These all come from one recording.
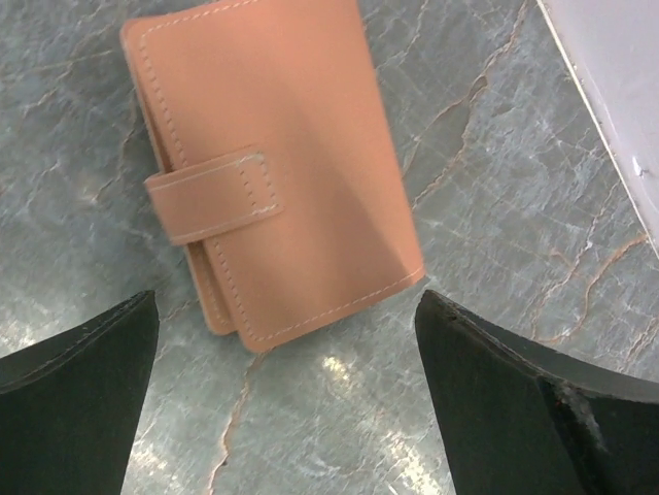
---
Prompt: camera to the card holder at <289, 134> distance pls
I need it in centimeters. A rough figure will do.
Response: The camera is 14 cm from the card holder at <289, 134>.

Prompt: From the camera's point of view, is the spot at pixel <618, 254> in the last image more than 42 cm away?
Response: No

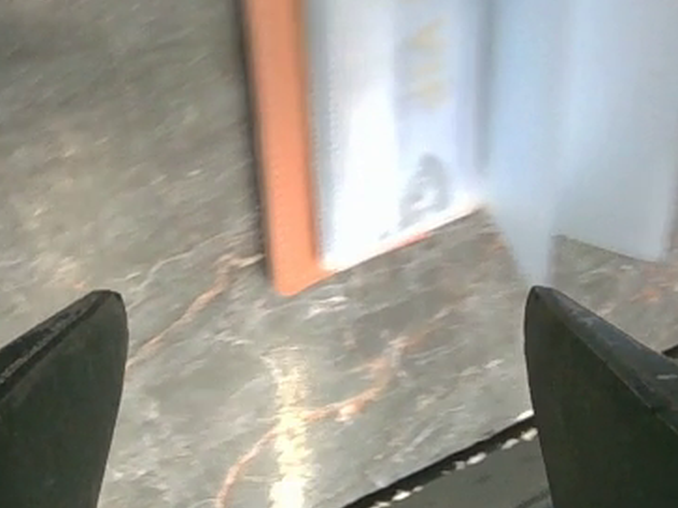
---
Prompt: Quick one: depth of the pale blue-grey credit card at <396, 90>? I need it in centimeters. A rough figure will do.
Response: It's roughly 22 cm from the lens.

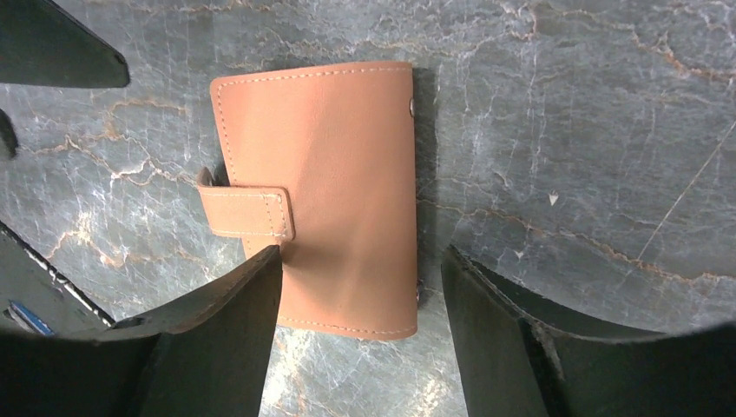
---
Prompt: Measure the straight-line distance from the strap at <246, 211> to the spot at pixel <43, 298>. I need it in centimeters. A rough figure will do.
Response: That's roughly 28 cm.

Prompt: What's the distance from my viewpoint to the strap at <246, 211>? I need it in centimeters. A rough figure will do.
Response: Around 15 cm.

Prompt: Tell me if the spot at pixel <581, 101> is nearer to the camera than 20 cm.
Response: Yes

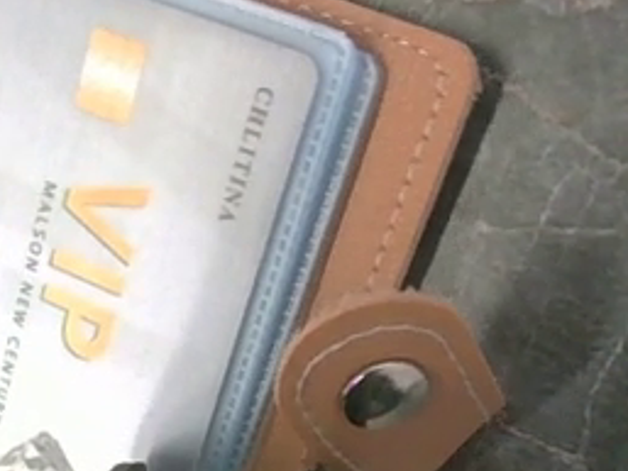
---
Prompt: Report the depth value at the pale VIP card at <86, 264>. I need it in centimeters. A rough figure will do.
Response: I'd estimate 15 cm.

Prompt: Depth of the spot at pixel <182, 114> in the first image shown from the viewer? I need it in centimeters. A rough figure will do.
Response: Roughly 13 cm from the viewpoint.

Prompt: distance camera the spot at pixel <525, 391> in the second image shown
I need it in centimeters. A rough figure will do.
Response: It's roughly 35 cm from the lens.

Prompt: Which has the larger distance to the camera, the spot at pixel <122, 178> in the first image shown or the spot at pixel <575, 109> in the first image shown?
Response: The spot at pixel <575, 109> in the first image shown, by depth.

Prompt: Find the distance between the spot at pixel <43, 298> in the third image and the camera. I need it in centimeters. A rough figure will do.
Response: Depth: 31 cm.

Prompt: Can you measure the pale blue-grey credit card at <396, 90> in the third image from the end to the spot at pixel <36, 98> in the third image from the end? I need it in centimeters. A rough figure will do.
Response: Around 10 cm, point to point.

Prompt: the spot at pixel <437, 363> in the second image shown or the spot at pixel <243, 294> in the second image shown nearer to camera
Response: The spot at pixel <243, 294> in the second image shown sits closer.

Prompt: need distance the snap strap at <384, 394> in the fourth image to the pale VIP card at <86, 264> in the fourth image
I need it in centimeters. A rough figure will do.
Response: I get 5 cm.

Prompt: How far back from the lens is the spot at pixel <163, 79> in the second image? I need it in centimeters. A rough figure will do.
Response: Its depth is about 19 cm.

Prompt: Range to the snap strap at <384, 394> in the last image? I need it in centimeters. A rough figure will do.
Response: 14 cm from the camera.

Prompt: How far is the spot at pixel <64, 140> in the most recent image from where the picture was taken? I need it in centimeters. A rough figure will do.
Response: Around 15 cm.

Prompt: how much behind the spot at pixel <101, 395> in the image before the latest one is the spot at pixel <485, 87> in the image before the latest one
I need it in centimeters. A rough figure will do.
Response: Estimated 8 cm.

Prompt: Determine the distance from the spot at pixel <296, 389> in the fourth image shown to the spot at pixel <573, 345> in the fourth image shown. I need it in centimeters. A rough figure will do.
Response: Just about 4 cm.

